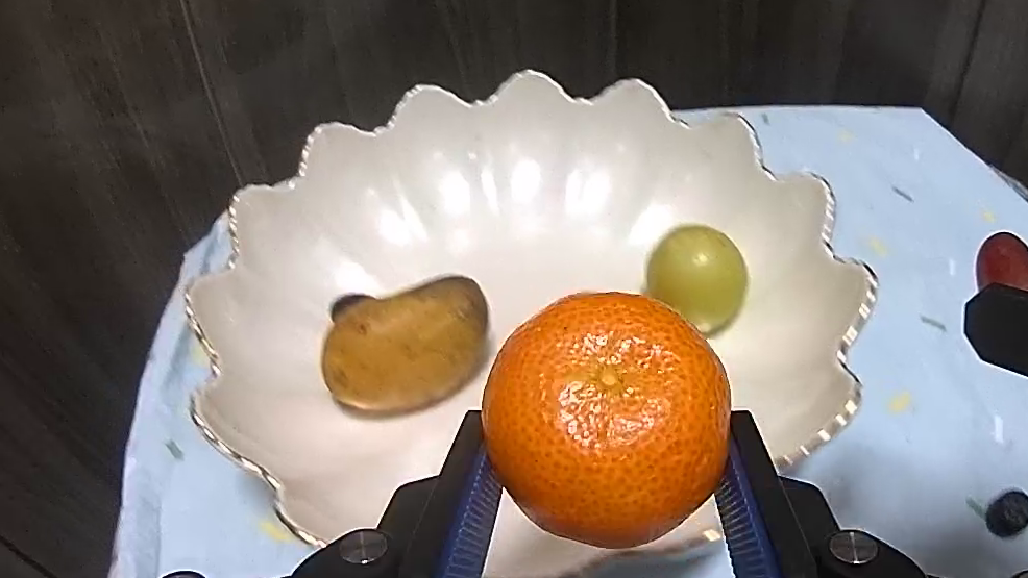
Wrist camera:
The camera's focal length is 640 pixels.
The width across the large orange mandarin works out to 40 mm.
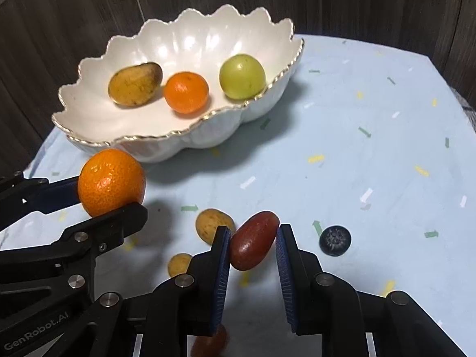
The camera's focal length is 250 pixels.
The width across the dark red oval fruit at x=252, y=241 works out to 18 mm.
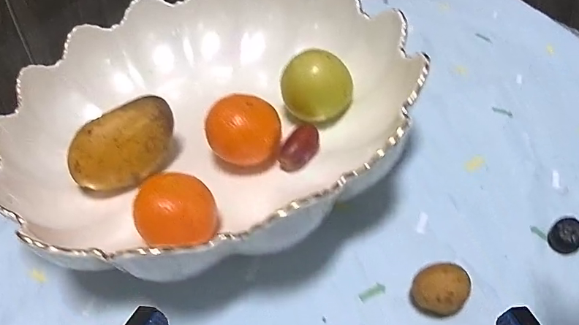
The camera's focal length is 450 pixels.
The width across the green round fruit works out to 46 mm.
